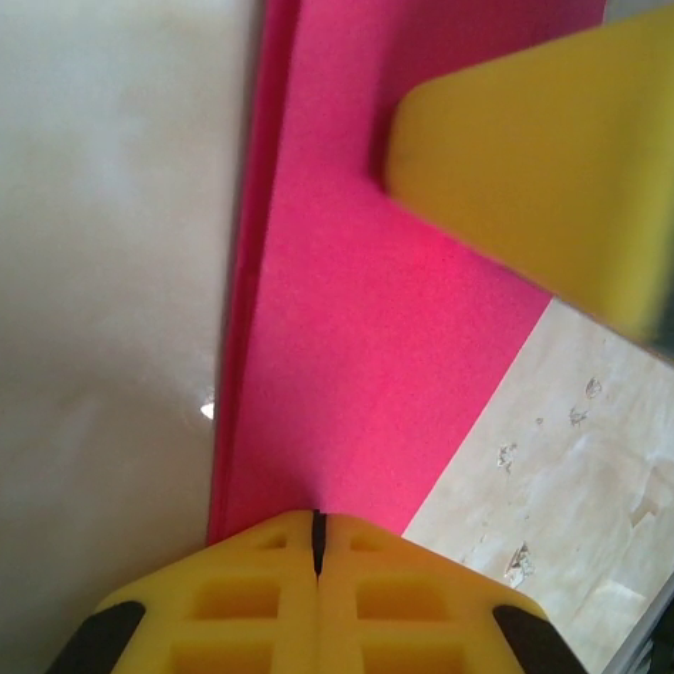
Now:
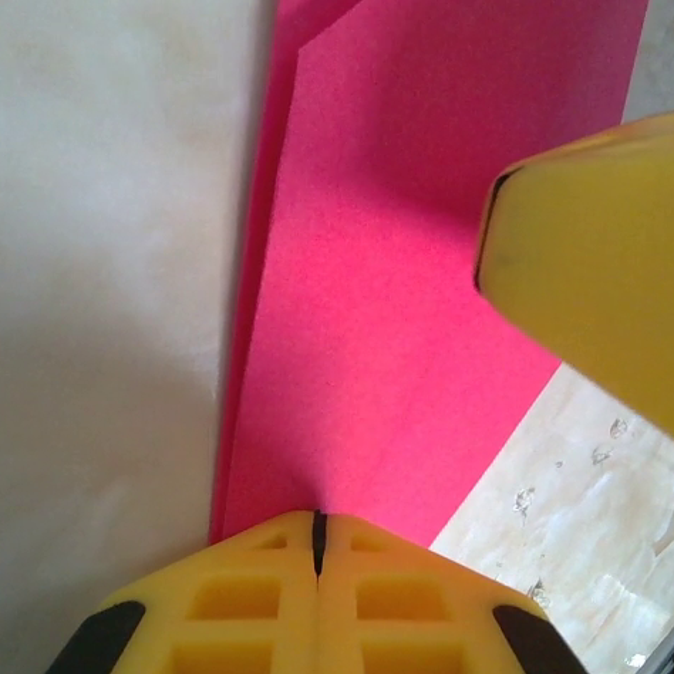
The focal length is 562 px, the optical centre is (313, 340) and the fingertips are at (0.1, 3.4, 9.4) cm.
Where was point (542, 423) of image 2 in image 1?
[523, 378]
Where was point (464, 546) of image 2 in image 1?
[450, 501]
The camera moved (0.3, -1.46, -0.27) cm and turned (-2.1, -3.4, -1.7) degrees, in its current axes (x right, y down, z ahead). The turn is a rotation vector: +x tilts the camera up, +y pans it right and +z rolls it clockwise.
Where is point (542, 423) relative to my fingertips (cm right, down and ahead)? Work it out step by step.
Match in image 1: (523, 378)
Lens distortion: small
Corrected for the turn = (523, 378) rotated by (2.1, 3.4, 1.7) degrees = (560, 365)
Disparity in y = 365 - 423 = -58 px
Pixels from centre = 365 - 340 = 25 px
Depth = (focal length × move down - pixels from centre × move ahead) / disparity = (562 × (-1.46) - 25 × (-0.27)) / (-58) = (-820.52 - (-6.75)) / (-58) = -813.77 / (-58) = 14.0 cm
Right of the camera = (x - centre x) × depth / focal length = (542 - 313) × 14.0 / 562 = 5.7 cm
Down from the camera = (y - centre y) × depth / focal length = (423 - 340) × 14.0 / 562 = 2.1 cm
From the fingertips = (right, down, depth) - fingertips = (5.7, 2.1, 14.0) - (0.1, 3.4, 9.4) = (5.6, -1.3, 4.6) cm
Would the fingertips close on that exact spot? no
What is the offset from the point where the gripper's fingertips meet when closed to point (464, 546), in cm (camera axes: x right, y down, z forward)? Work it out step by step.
Match in image 1: (450, 501)
Lens distortion: small
Corrected for the turn = (450, 501) rotated by (2.1, 3.4, 1.7) degrees = (480, 486)
Disparity in y = 486 - 546 = -60 px
Pixels from centre = 486 - 340 = 146 px
Depth = (focal length × move down - pixels from centre × move ahead) / disparity = (562 × (-1.46) - 146 × (-0.27)) / (-60) = (-820.52 - (-39.42)) / (-60) = -781.1 / (-60) = 13.0 cm
Right of the camera = (x - centre x) × depth / focal length = (464 - 313) × 13.0 / 562 = 3.5 cm
Down from the camera = (y - centre y) × depth / focal length = (546 - 340) × 13.0 / 562 = 4.8 cm
From the fingertips = (right, down, depth) - fingertips = (3.5, 4.8, 13.0) - (0.1, 3.4, 9.4) = (3.4, 1.4, 3.6) cm
Would the fingertips close on that exact spot? no
